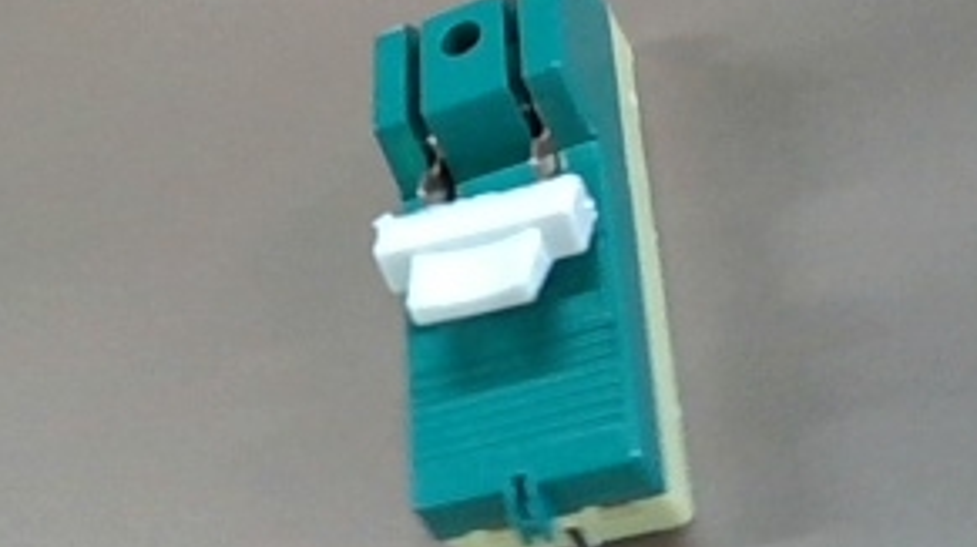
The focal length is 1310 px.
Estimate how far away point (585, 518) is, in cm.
22.8
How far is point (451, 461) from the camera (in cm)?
22.9
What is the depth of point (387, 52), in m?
0.268
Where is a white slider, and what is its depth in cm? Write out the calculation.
Pixel: (471, 256)
Endpoints: (385, 276), (591, 228)
Span in the image = √((591 − 385)² + (276 − 228)²) = 212 px
True span ≈ 3.8 cm
Depth = focal length × true span / span in the image = 1310 × 3.8 / 212 = 23.5 cm
